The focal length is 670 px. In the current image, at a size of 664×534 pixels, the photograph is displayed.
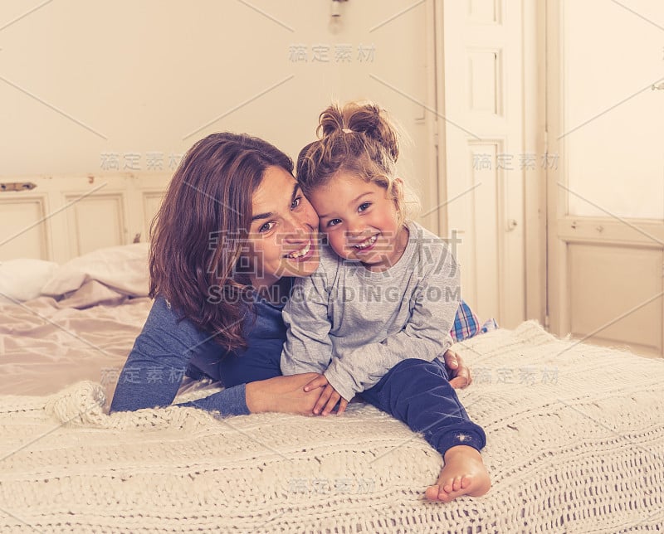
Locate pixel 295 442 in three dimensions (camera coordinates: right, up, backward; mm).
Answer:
(-58, -274, -1047)

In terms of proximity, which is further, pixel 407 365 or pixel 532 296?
pixel 532 296

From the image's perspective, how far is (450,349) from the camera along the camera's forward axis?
1531 millimetres

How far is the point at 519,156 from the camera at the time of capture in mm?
3211

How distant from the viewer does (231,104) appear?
3.54 m

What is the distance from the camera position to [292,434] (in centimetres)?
109

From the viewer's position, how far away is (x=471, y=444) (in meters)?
1.01

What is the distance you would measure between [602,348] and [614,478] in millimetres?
494

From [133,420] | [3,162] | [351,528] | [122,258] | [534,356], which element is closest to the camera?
[351,528]

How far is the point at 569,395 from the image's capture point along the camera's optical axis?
1203 millimetres

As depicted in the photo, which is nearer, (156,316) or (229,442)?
(229,442)

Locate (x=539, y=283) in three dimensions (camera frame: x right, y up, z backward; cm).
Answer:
(103, -8, -332)

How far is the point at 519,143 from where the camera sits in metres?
3.20

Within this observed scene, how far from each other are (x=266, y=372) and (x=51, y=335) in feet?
3.12

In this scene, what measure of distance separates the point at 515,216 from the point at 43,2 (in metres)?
2.44

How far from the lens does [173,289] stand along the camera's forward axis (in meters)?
1.29

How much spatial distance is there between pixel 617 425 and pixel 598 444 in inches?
2.4

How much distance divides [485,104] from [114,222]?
187 cm

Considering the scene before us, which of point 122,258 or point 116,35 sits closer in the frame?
point 122,258

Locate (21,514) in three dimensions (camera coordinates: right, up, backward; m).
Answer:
(-0.42, -0.33, -0.91)

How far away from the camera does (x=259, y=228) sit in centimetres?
128

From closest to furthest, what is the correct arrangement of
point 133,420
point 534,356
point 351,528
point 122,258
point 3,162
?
1. point 351,528
2. point 133,420
3. point 534,356
4. point 122,258
5. point 3,162

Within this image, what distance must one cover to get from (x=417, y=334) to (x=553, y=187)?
7.25ft
